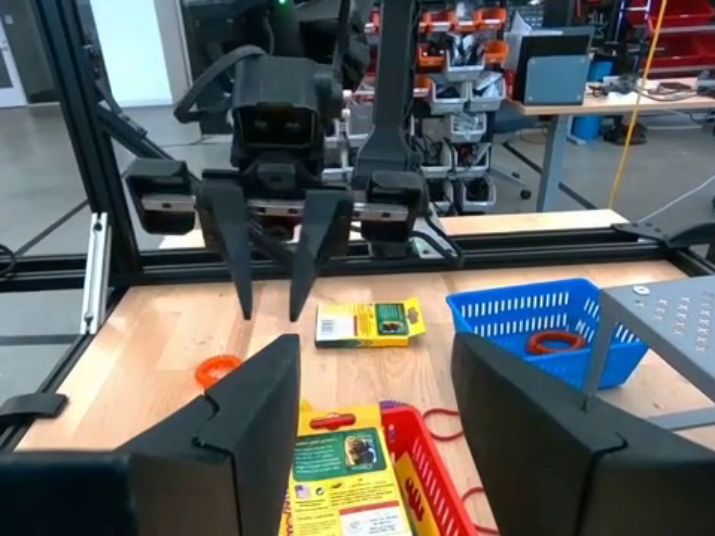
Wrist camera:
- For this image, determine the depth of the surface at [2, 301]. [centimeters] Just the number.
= 218.6
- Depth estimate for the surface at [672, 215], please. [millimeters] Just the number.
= 2774
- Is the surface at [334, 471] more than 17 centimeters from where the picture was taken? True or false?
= True.
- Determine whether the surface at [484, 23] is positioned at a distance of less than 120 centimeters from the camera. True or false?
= False.
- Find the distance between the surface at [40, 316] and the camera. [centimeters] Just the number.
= 206.5
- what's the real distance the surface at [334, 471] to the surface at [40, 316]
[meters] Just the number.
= 2.247
